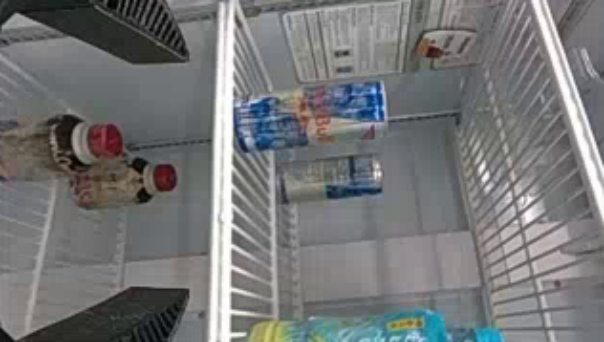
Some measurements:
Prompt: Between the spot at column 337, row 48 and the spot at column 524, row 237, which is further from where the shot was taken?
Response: That's the spot at column 337, row 48.

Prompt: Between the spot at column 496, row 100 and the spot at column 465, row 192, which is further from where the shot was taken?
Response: That's the spot at column 465, row 192.

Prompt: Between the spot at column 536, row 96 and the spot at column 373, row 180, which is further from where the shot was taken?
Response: That's the spot at column 373, row 180.

